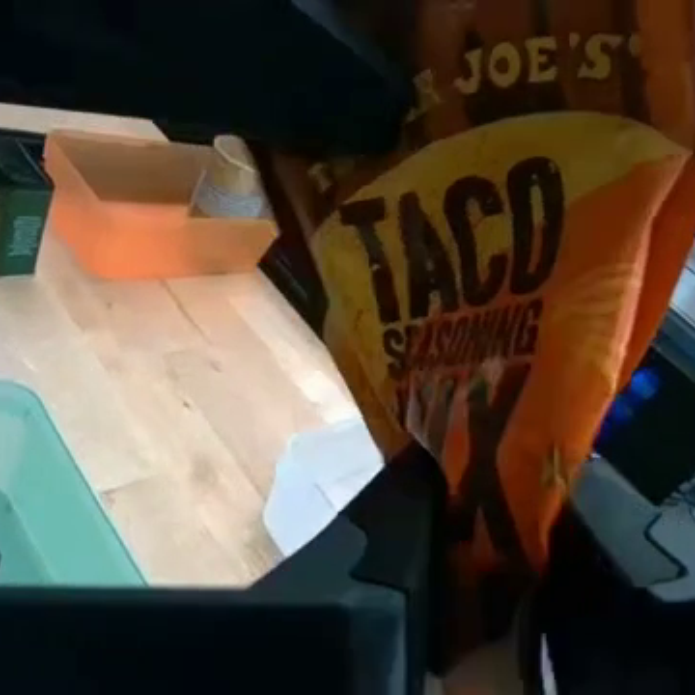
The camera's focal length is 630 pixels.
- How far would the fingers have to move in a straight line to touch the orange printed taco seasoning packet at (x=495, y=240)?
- 4cm
